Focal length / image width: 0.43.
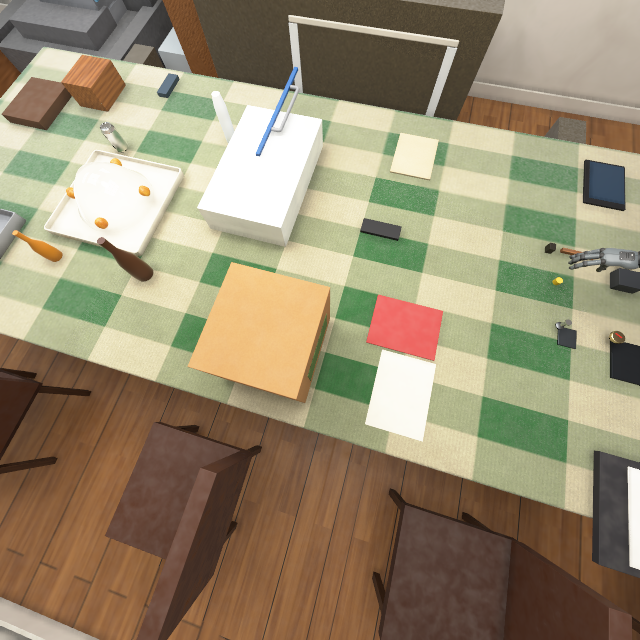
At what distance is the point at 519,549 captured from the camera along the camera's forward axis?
1.20 m

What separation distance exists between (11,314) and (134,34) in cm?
268.8

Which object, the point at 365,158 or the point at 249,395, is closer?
the point at 249,395

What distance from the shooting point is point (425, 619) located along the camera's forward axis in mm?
1187

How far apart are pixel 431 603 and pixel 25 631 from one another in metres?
2.00

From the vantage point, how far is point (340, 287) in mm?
1290

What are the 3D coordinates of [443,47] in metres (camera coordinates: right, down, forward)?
(0.771, -1.701, 1.835)

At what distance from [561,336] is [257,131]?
1598 millimetres

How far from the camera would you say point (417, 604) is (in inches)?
47.35

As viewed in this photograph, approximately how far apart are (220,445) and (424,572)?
1.04m

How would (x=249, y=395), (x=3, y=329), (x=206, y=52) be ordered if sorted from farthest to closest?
(x=206, y=52), (x=3, y=329), (x=249, y=395)

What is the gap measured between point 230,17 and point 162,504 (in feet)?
9.79

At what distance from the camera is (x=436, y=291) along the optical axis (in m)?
1.27

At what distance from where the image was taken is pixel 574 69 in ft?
7.56

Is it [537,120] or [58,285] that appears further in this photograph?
[537,120]

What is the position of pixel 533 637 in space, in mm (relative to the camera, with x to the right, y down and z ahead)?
(749, 1114, 1032)

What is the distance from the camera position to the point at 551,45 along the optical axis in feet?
7.26

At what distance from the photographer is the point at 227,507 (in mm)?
1200

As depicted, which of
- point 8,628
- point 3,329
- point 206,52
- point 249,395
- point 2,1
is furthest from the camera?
point 2,1

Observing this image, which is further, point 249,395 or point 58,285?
point 58,285

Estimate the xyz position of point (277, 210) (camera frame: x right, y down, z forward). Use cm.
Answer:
(-18.0, -46.3, 124.3)

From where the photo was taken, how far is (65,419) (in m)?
1.89

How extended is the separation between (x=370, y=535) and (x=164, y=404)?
1.47m
